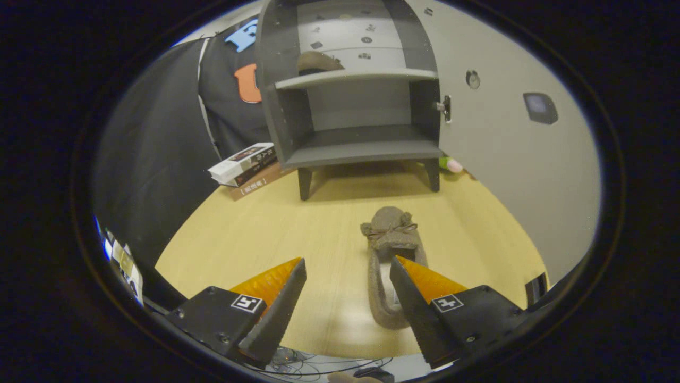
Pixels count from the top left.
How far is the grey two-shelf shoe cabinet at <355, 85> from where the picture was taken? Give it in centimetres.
45.9 centimetres
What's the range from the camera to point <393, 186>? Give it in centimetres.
42.9 centimetres
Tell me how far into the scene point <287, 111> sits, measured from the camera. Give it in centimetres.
36.3 centimetres
